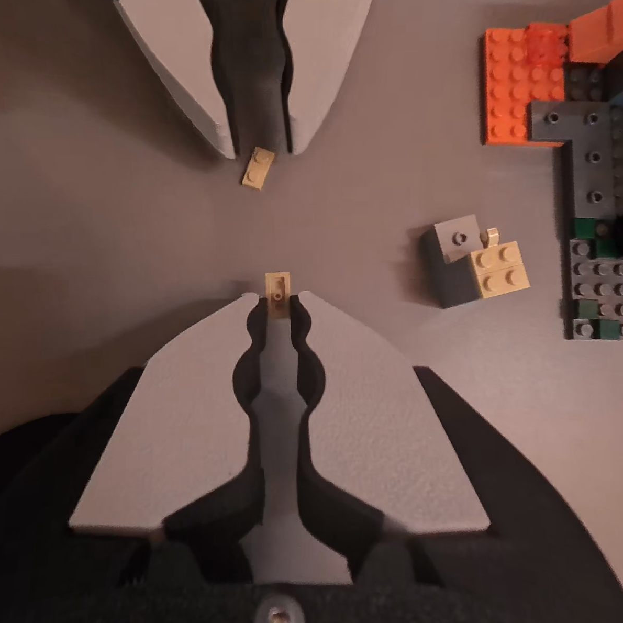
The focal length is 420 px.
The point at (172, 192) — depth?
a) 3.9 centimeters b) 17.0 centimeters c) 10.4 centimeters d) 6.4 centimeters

b)

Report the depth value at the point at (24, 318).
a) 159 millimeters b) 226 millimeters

a)

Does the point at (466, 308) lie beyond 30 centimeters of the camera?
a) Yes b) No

b)

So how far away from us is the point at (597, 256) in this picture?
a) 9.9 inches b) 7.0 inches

b)

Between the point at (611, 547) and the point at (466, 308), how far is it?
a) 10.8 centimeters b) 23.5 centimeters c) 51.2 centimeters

a)

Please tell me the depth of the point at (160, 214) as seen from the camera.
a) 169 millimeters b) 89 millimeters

a)

